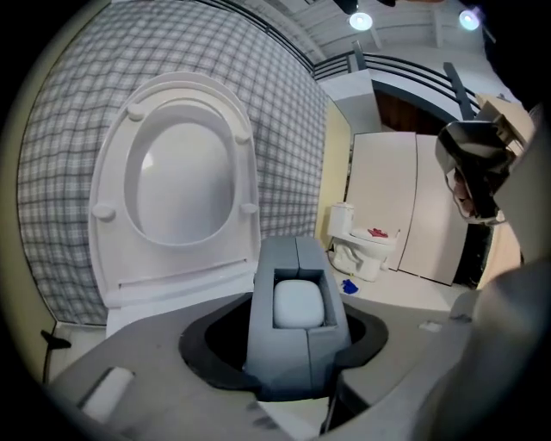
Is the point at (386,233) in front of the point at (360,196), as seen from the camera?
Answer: Yes.
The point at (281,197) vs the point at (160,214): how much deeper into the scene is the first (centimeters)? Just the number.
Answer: 57.0
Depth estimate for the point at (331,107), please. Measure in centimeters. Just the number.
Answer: 101.2
